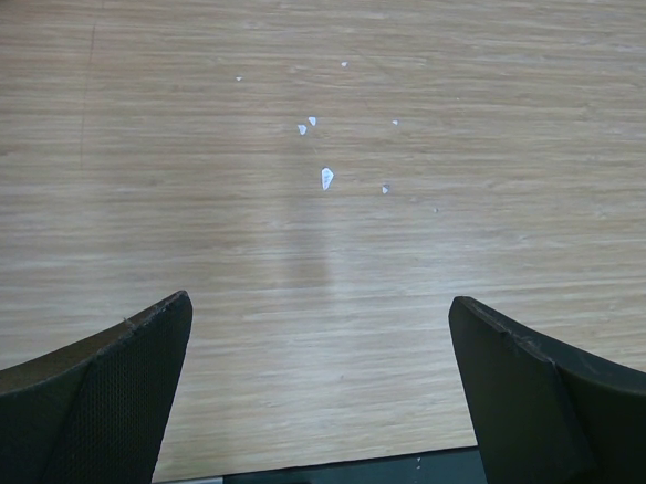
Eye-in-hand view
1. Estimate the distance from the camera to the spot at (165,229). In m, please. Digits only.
0.318
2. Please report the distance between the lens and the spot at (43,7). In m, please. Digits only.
0.308
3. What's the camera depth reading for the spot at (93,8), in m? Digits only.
0.313
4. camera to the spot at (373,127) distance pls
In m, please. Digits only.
0.340
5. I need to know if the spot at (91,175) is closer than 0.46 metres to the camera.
yes
